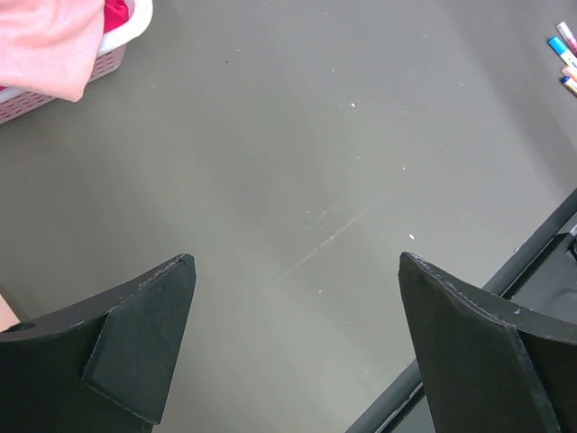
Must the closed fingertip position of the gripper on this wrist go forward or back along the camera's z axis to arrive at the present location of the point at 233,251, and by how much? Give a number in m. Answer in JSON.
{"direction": "forward", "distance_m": 0.243}

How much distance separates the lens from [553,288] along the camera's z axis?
0.505 meters

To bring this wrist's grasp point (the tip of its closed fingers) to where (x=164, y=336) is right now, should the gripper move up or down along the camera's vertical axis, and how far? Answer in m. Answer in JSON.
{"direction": "down", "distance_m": 0.020}

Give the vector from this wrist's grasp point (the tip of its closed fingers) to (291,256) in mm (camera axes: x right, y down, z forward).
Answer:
(-3, 27, 260)

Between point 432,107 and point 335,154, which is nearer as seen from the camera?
point 335,154

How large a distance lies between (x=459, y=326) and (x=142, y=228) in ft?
1.124

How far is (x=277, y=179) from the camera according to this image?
0.416 meters

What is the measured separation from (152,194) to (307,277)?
19.5cm

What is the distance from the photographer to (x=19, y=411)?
0.199 feet

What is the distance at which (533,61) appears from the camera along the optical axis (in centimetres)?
56.0

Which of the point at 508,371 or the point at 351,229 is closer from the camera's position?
the point at 508,371

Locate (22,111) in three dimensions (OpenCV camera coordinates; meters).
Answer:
(-0.264, -0.103, 0.338)

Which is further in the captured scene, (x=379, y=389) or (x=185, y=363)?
(x=379, y=389)

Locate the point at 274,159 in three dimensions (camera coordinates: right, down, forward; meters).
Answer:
(-0.022, -0.069, 0.419)

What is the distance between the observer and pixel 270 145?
420 millimetres

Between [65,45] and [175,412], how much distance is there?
342 millimetres

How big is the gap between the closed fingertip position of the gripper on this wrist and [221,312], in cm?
25.7

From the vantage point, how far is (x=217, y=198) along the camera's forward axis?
0.395m

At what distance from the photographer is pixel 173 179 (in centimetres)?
38.4

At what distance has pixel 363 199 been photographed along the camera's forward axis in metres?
0.444

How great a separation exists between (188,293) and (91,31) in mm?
244

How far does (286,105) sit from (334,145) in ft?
0.252

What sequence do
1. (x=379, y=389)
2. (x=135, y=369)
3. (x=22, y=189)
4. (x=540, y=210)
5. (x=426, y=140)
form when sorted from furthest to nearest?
(x=540, y=210), (x=426, y=140), (x=379, y=389), (x=22, y=189), (x=135, y=369)

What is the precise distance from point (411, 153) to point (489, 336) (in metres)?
0.427

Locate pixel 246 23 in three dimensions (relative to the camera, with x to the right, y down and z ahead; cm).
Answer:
(-5.8, -24.0, 43.3)

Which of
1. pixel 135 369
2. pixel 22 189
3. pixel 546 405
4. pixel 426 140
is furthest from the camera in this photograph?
pixel 426 140

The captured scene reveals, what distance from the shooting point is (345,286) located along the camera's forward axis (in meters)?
0.422
